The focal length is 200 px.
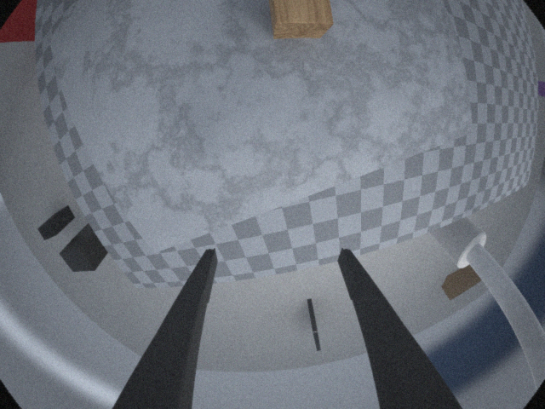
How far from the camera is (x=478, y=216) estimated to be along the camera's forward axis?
1393 mm

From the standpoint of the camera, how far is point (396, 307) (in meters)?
2.045

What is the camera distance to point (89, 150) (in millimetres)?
163

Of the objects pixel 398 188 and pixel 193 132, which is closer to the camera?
pixel 193 132

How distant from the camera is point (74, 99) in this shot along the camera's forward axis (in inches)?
5.10

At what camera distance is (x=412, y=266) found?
164.2 cm

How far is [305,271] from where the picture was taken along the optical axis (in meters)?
1.558

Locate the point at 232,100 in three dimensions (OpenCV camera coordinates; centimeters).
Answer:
(-3.5, -9.0, 15.5)

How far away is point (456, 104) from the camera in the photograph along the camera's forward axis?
0.146m

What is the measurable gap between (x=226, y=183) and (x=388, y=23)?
232 millimetres

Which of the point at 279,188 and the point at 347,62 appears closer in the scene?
the point at 347,62

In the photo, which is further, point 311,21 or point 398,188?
point 398,188

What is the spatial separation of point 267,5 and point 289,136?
0.126 meters

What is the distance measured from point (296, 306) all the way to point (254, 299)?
43.9 centimetres

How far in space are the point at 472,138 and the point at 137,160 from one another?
41.4cm

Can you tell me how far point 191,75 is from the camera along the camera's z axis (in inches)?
5.54

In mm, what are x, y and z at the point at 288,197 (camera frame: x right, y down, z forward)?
(16, -7, 202)
